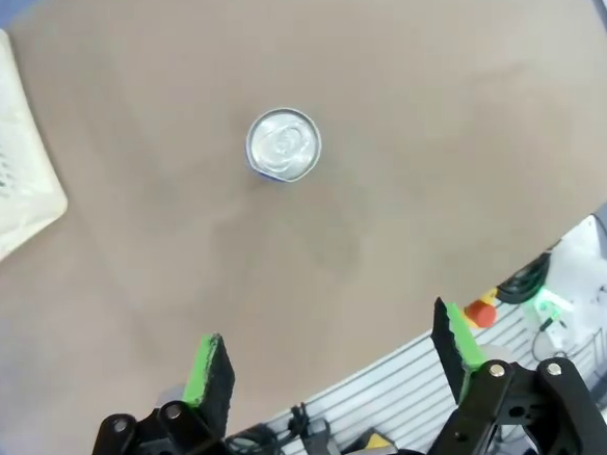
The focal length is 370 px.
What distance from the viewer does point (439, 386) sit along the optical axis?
0.62 metres

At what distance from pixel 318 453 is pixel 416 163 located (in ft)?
1.61

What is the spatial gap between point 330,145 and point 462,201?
0.18 m

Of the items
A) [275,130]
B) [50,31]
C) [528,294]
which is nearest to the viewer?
[275,130]

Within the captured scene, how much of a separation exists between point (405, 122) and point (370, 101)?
0.156ft

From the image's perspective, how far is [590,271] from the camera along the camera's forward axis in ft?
1.67

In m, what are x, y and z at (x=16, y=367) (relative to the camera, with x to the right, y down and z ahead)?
(-0.391, 0.184, 0.377)

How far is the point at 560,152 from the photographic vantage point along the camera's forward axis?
445 millimetres

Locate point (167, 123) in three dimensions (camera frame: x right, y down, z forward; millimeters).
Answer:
(-143, -110, 369)

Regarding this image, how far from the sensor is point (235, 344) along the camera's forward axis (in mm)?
415

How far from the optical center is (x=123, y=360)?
39.9 centimetres

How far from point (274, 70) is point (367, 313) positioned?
0.30 meters

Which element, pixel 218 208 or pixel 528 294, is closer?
pixel 218 208

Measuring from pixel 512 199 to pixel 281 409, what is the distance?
0.41 m

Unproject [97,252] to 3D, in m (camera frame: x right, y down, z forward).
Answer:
(-0.231, 0.027, 0.377)

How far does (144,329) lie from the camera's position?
15.65 inches

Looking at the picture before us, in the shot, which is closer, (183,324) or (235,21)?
(235,21)

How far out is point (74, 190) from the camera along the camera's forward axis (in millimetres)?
363

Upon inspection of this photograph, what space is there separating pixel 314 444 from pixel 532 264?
49.6 cm

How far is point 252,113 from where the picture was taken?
15.01 inches

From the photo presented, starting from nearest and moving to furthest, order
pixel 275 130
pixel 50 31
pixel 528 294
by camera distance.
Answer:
pixel 275 130
pixel 50 31
pixel 528 294

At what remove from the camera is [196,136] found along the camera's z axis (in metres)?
0.38

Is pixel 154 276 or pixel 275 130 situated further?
pixel 154 276
